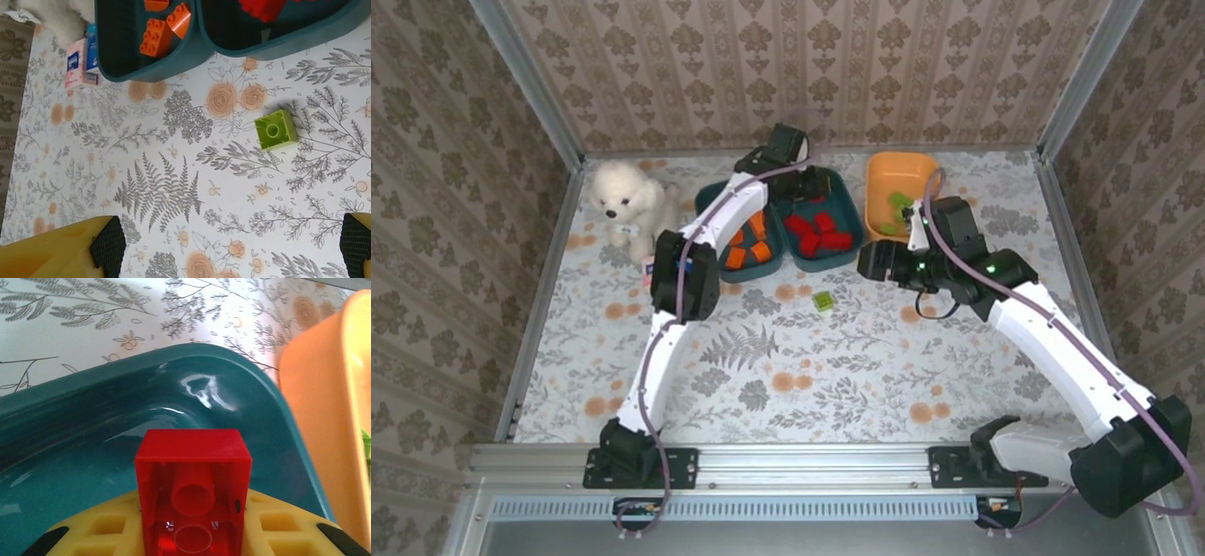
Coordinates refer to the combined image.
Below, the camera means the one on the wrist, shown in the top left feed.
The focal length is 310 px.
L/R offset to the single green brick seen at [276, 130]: right 5 centimeters
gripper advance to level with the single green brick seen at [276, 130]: 20 centimeters
